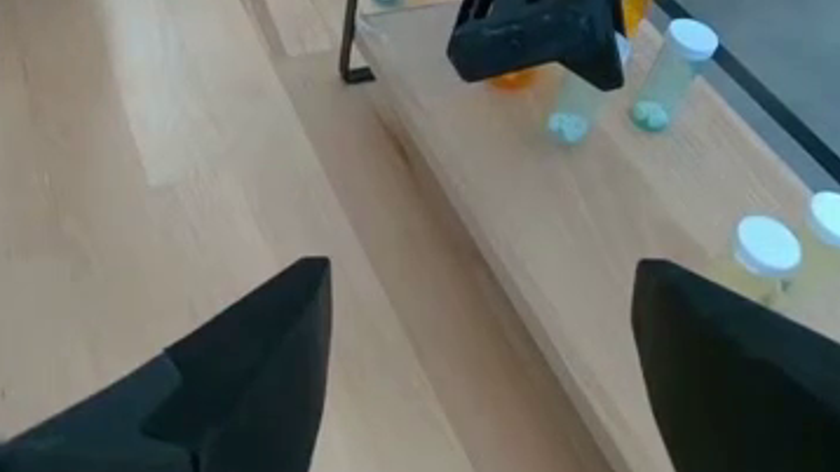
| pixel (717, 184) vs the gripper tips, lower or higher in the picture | higher |
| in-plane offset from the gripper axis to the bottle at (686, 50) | 0.132 meters right; 0.026 meters down |
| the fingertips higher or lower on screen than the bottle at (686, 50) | lower |
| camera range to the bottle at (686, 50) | 0.390 meters |
